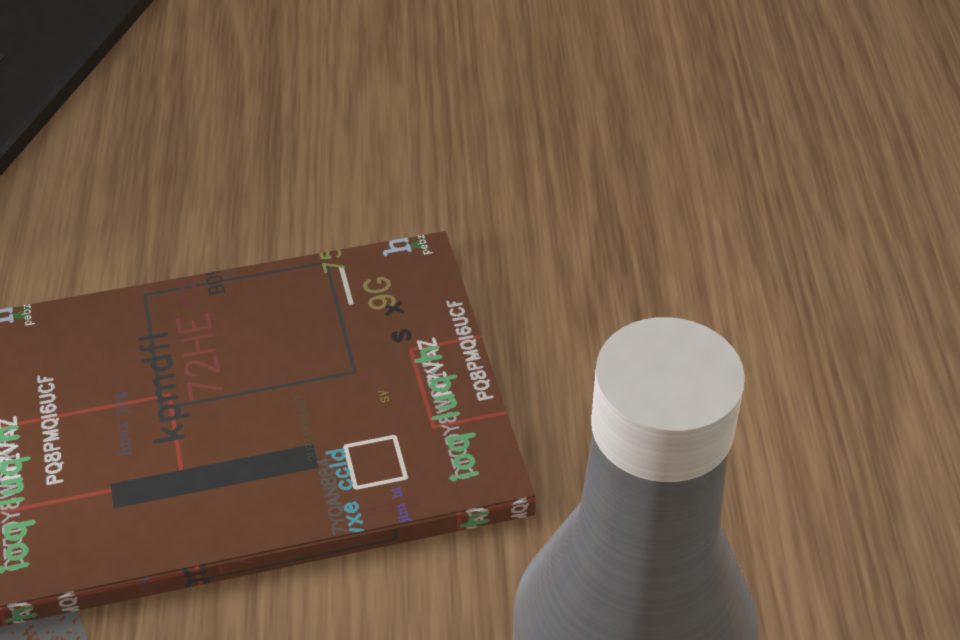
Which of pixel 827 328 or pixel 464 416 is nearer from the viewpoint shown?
pixel 464 416

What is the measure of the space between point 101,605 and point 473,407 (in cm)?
15.2

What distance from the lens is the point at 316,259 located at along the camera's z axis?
64.8 cm

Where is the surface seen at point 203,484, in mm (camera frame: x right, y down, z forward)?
(-99, 59, 573)

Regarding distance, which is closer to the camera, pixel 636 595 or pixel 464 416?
pixel 636 595

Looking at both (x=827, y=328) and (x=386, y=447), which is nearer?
(x=386, y=447)

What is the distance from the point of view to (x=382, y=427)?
1.937 ft

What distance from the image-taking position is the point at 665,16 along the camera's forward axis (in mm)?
776

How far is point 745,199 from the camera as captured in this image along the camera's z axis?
0.690m

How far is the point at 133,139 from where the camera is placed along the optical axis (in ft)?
2.345

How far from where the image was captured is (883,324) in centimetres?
64.1

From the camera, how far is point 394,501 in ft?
1.863

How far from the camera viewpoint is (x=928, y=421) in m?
0.608

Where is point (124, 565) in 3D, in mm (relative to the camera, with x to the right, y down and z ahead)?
(-123, 85, 550)

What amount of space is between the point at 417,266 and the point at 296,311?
0.053m

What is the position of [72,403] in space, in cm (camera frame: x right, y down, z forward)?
(-15.3, 3.1, 59.8)

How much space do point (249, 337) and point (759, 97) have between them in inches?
10.66

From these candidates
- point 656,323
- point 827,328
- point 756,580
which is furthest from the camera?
point 827,328

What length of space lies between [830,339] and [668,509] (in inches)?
12.65

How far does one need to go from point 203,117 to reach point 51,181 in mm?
75

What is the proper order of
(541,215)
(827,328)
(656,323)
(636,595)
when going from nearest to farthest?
(656,323), (636,595), (827,328), (541,215)

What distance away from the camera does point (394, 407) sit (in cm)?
59.7

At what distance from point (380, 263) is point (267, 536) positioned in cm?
13.7
